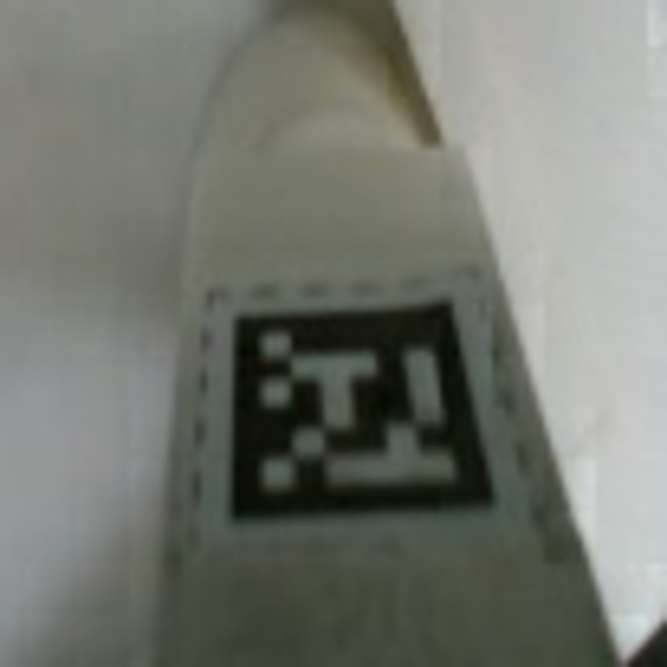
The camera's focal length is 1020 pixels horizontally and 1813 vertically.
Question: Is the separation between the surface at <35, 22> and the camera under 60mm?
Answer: no

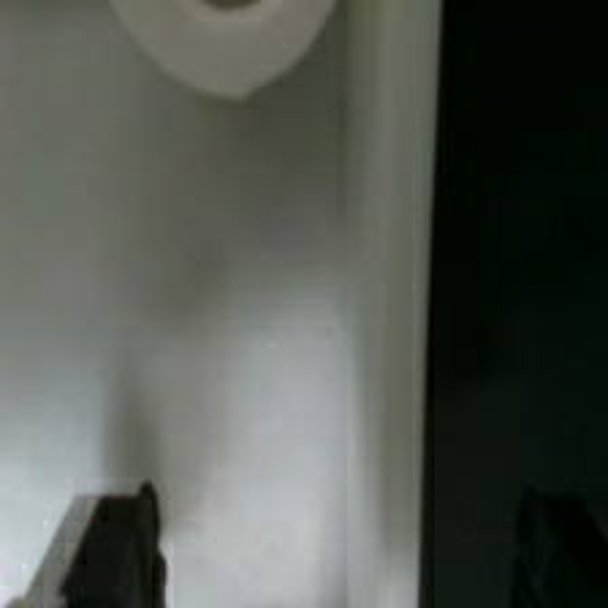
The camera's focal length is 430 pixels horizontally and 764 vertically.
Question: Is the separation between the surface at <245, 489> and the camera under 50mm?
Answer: no

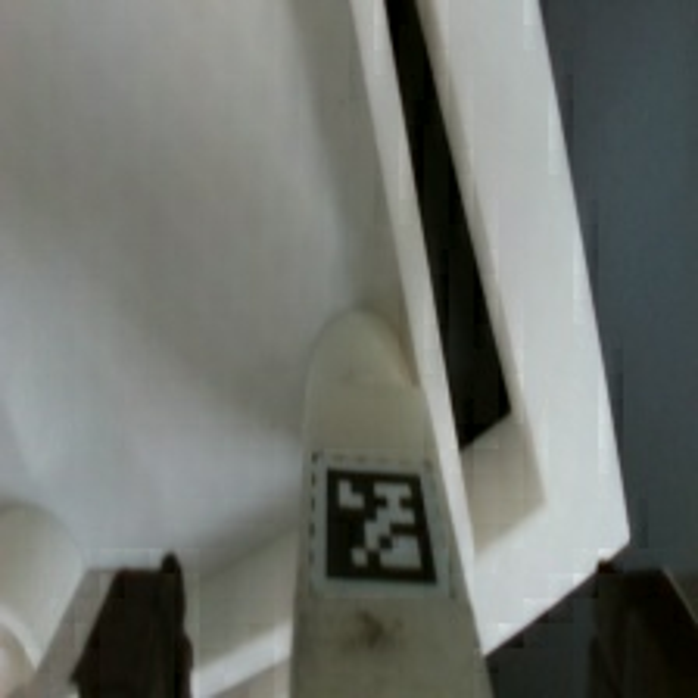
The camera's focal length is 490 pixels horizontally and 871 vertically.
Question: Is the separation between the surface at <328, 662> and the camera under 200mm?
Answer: yes

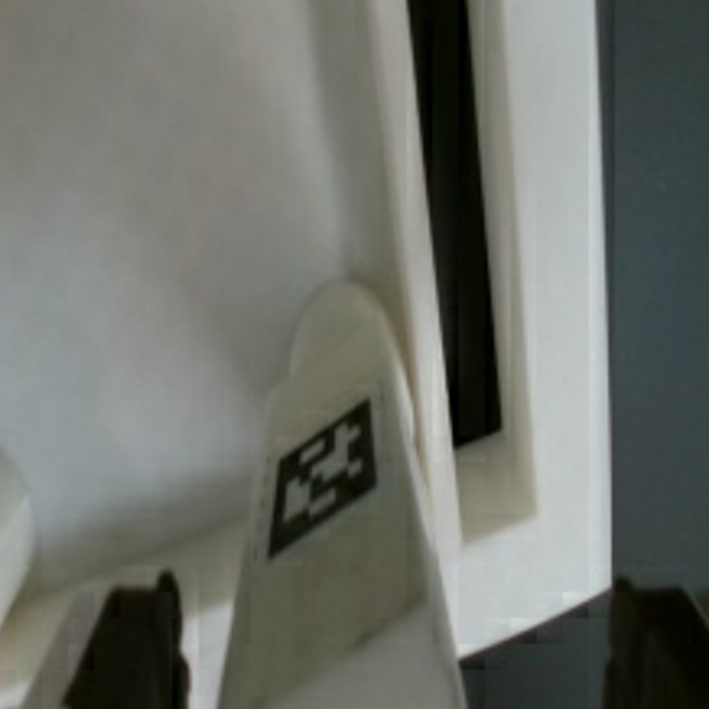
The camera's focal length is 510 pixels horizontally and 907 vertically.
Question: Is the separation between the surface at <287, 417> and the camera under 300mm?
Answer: yes

